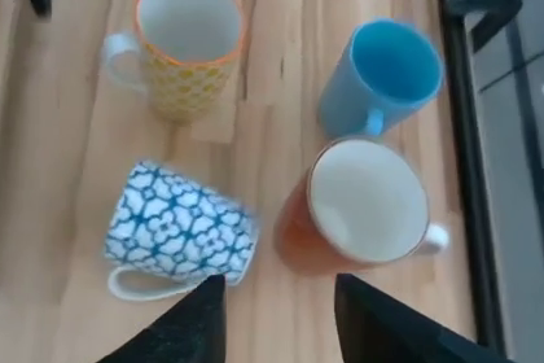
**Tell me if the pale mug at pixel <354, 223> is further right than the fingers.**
Yes.

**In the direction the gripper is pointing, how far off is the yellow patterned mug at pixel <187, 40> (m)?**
Something like 0.278 m.

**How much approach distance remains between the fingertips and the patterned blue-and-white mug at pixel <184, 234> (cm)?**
Around 17.7 cm to go.

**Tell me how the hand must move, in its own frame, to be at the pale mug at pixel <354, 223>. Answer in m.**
The fingertips will meet the pale mug at pixel <354, 223> after a gripper-frame move of 0.061 m to the right, 0.051 m down and 0.175 m forward.

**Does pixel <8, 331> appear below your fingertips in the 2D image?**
Yes.

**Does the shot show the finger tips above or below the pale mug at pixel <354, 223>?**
The finger tips appear below the pale mug at pixel <354, 223> in the shot.

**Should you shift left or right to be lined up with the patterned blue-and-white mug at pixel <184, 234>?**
Left, that's it.

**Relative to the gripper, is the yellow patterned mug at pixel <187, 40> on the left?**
Yes.

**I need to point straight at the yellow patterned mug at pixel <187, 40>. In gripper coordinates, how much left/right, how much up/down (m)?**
To center the yellow patterned mug at pixel <187, 40> on the tool axis, the gripper moves 0.063 m to the left and 0.070 m up.

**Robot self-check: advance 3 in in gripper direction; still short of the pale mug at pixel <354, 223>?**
Yes.

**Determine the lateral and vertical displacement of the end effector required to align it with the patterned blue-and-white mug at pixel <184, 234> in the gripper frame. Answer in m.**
It's 0.057 m to the left and 0.060 m down.

